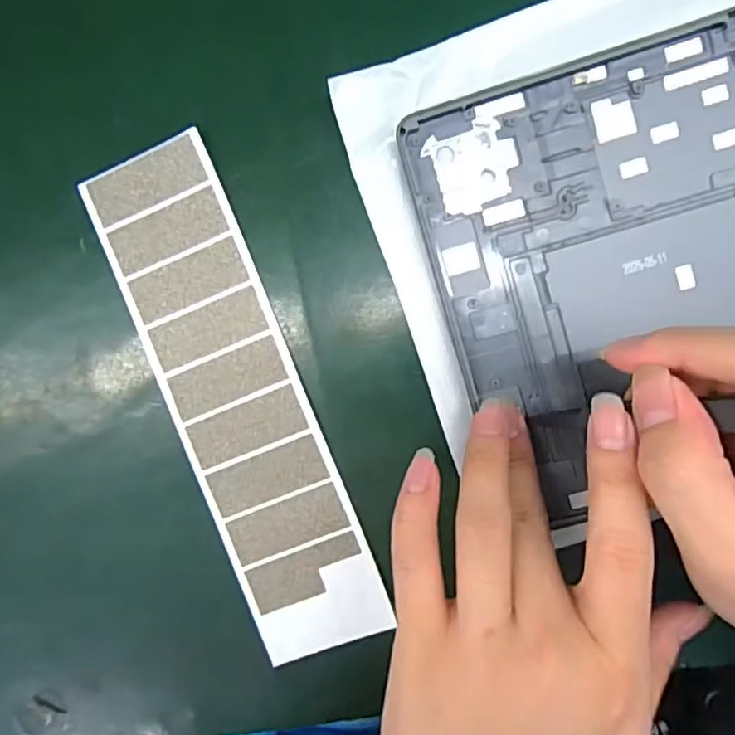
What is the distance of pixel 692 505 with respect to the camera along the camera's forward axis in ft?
0.539

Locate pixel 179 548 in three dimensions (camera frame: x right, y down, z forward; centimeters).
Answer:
(-8.0, 7.7, 25.4)

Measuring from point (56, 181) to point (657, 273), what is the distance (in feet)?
0.809

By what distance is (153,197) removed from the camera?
24.6cm

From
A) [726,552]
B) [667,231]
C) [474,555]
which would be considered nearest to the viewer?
[726,552]

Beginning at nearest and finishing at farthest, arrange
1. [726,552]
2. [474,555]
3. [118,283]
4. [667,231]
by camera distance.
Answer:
[726,552] < [474,555] < [667,231] < [118,283]

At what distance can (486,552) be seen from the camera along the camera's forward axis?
0.608 ft

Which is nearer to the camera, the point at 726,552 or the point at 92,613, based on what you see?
the point at 726,552

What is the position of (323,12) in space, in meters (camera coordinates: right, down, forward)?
(-0.017, -0.140, 0.236)

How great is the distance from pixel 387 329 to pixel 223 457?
86 mm

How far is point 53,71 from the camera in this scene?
9.80 inches

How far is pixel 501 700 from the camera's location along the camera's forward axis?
0.554 feet

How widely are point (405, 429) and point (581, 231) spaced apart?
0.335 ft

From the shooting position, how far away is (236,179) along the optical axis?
24.3 cm

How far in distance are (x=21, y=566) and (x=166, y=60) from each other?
0.736 feet

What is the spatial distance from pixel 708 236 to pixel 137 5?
244 millimetres

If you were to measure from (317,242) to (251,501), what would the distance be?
0.110 meters

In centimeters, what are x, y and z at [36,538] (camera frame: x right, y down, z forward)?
(-14.5, 7.5, 26.0)

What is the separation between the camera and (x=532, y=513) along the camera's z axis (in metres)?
0.203

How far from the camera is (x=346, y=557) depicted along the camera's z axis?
0.804 ft

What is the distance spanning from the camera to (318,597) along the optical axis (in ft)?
0.810
